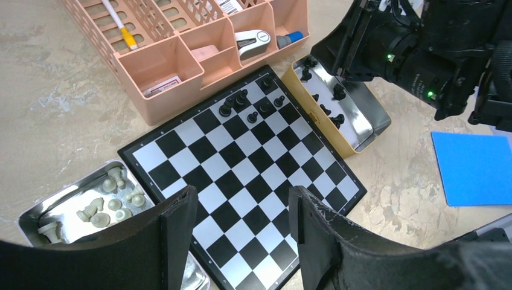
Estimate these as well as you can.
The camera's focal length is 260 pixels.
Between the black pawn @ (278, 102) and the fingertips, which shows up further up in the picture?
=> In the picture, the black pawn @ (278, 102) appears further up.
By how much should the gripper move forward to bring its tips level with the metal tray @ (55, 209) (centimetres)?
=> 7.0 cm from the fingertips.
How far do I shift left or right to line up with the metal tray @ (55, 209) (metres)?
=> Something like 0.236 m left.
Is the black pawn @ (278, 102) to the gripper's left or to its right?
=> The black pawn @ (278, 102)? right.
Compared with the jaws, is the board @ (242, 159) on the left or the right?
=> Left, judging by the image.
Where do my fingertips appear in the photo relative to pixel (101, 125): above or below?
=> In the photo, the fingertips are below pixel (101, 125).
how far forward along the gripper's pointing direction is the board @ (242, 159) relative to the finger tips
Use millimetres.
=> About 168 mm, forward only.
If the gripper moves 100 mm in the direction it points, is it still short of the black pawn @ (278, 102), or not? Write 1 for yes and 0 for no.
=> 1
